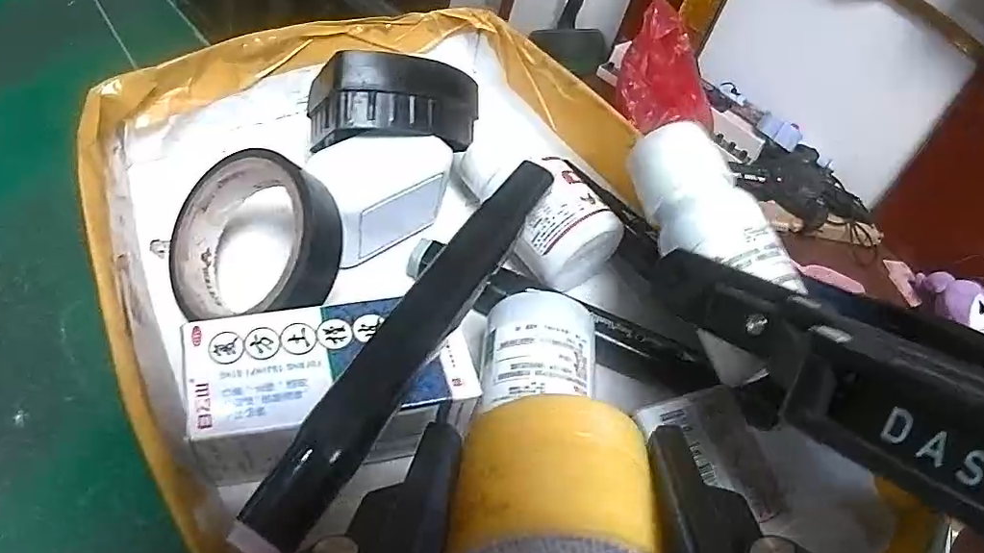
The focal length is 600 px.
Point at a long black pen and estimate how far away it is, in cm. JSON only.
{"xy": [397, 363], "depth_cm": 13.3}
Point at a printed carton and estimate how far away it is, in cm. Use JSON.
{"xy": [263, 391], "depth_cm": 12.9}
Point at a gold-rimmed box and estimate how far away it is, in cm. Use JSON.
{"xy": [104, 209], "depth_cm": 13.6}
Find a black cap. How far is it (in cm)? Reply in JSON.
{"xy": [397, 103], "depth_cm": 18.8}
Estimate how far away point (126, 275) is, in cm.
13.7
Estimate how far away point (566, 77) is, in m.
0.243
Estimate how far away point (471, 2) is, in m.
1.580
